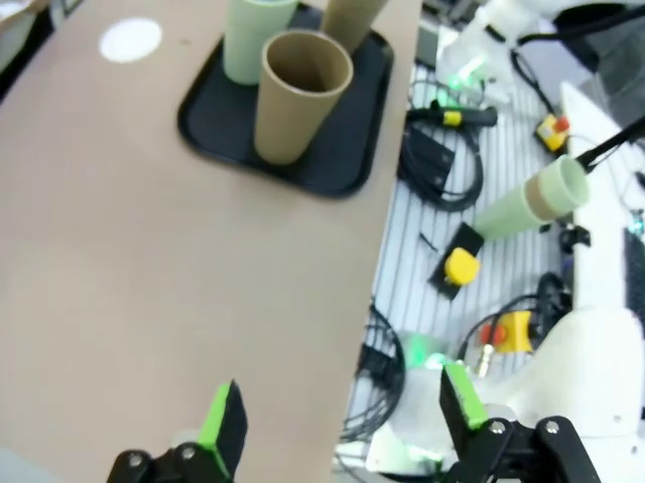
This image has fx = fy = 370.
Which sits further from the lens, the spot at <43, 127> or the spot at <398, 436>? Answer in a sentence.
The spot at <398, 436> lies farther out.

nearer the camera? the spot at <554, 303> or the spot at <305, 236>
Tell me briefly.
Looks like the spot at <305, 236>.

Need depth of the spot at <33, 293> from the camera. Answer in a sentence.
It's 33.0 centimeters away.

